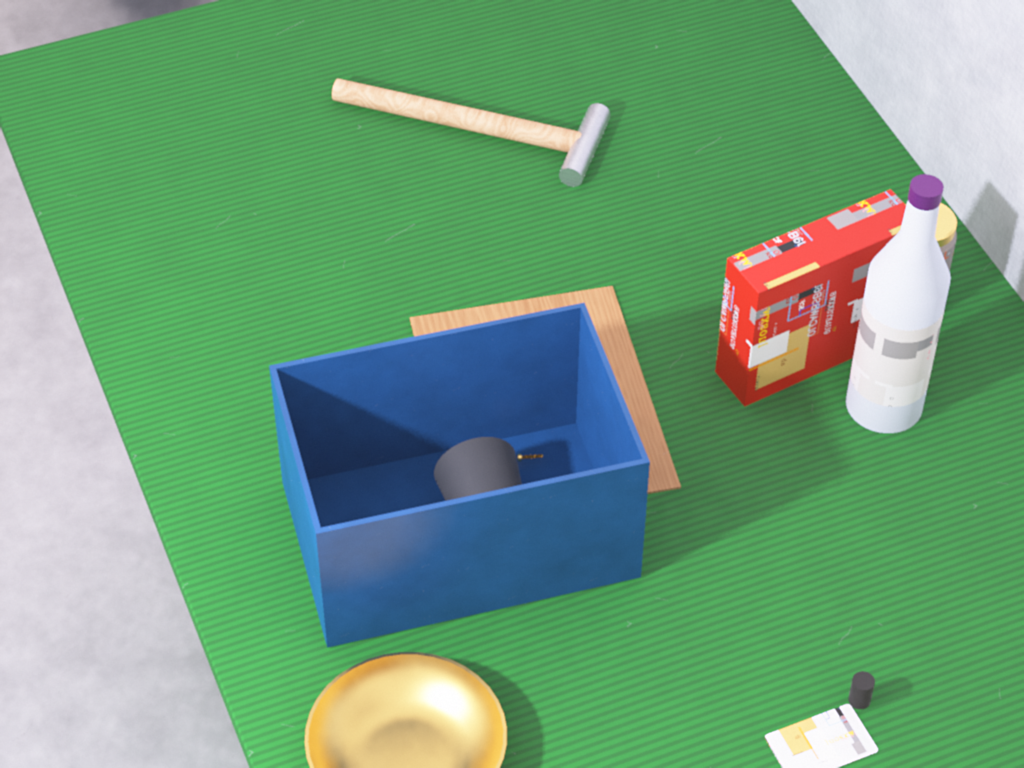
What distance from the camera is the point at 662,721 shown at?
2018mm

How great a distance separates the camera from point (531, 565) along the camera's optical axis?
2.058 meters

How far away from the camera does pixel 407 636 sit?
207.7 cm

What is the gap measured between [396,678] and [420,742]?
63 mm

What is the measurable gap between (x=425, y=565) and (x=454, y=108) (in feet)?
2.251

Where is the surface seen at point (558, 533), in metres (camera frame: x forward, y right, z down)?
(2.033, 0.042, 0.134)

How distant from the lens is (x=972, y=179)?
2389mm

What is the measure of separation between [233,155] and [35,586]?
2.369 feet

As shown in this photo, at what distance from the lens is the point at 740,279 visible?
2.162 meters

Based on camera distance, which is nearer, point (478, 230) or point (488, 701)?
point (488, 701)

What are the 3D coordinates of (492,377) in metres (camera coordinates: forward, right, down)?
(2.154, -0.019, -0.006)

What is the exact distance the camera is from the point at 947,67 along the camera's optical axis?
7.773 feet

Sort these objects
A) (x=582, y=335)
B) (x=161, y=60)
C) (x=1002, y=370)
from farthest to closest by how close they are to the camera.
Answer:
(x=161, y=60) > (x=1002, y=370) > (x=582, y=335)

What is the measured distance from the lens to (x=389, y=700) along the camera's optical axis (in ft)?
6.631

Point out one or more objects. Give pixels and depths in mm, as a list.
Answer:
- card (822, 741): 2004 mm
- box (800, 298): 2181 mm

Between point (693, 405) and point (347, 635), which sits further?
point (693, 405)

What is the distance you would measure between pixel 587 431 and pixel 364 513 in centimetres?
23.0

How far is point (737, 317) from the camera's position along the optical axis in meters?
2.199
